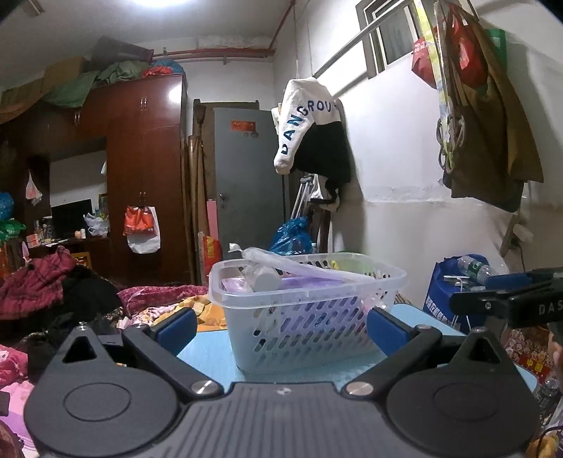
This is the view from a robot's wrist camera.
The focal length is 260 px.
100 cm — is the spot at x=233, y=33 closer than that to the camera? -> no
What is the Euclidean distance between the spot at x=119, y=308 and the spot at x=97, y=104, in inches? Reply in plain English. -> The distance of the spot at x=119, y=308 from the spot at x=97, y=104 is about 85.2 in.
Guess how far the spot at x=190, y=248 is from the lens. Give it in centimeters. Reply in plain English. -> The z-distance from the camera to the spot at x=190, y=248 is 251.0 cm.
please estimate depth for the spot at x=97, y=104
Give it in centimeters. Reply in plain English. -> The spot at x=97, y=104 appears at a camera distance of 185.9 cm.
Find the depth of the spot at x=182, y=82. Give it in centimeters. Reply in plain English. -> The spot at x=182, y=82 appears at a camera distance of 211.8 cm.
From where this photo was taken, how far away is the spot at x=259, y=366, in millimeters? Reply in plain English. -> Along the camera's viewing axis, the spot at x=259, y=366 is 350 mm out.
